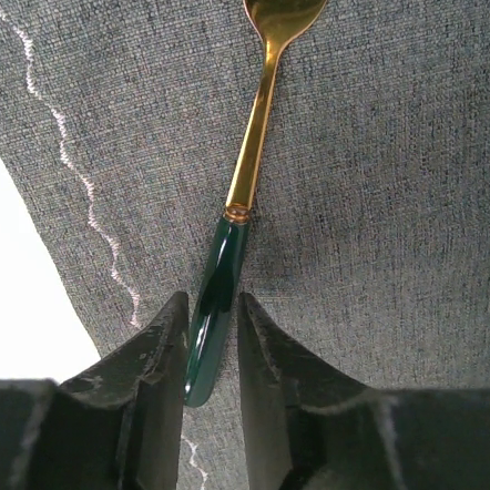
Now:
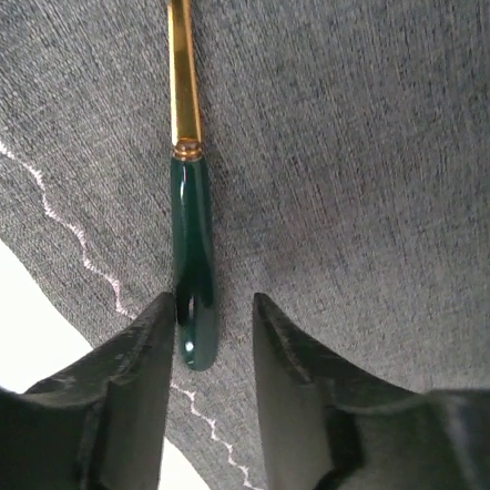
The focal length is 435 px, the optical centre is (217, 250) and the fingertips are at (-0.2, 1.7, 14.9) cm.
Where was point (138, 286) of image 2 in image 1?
[155, 304]
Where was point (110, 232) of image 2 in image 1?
[142, 249]
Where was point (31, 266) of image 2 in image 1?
[62, 268]
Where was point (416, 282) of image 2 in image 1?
[407, 344]
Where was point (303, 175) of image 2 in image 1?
[326, 233]
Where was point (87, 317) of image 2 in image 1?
[102, 325]
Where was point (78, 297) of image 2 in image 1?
[99, 304]
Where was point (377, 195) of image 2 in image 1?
[388, 263]
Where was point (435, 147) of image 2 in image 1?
[444, 228]
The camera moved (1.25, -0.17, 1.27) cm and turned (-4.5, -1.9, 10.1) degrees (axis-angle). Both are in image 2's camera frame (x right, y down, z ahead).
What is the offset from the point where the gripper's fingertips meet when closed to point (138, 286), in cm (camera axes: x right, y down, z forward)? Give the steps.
Match in image 1: (155, 304)
Lens distortion: small
Corrected for the turn = (155, 304) rotated by (4.5, 1.9, -10.1) degrees = (177, 278)
Shift in x = 177 - 138 = 39 px
Pixels from centre = 177 - 217 = -40 px
Depth = (focal length * move right - pixels from centre * move ahead) / shift = (435 * 1.25 - (-40) * 1.27) / 39 = (543.75 - (-50.8)) / 39 = 594.55 / 39 = 15.2 cm
Right of the camera = (x - centre x) * depth / focal length = (138 - 217) * 15.2 / 435 = -2.8 cm
Down from the camera = (y - centre y) * depth / focal length = (286 - 250) * 15.2 / 435 = 1.3 cm
From the fingertips = (right, down, depth) - fingertips = (-2.8, 1.3, 15.2) - (-0.2, 1.7, 14.9) = (-2.6, -0.4, 0.3) cm
Between the fingers? maybe
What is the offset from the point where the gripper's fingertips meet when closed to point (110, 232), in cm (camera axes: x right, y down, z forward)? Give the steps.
Match in image 1: (142, 249)
Lens distortion: small
Corrected for the turn = (142, 249) rotated by (4.5, 1.9, -10.1) degrees = (155, 227)
Shift in x = 155 - 110 = 45 px
Pixels from centre = 155 - 217 = -62 px
Depth = (focal length * move right - pixels from centre * move ahead) / shift = (435 * 1.25 - (-62) * 1.27) / 45 = (543.75 - (-78.74)) / 45 = 622.49 / 45 = 13.8 cm
Right of the camera = (x - centre x) * depth / focal length = (110 - 217) * 13.8 / 435 = -3.4 cm
Down from the camera = (y - centre y) * depth / focal length = (232 - 250) * 13.8 / 435 = -0.6 cm
From the fingertips = (right, down, depth) - fingertips = (-3.4, -0.6, 13.8) - (-0.2, 1.7, 14.9) = (-3.2, -2.3, -1.1) cm
Between the fingers? no
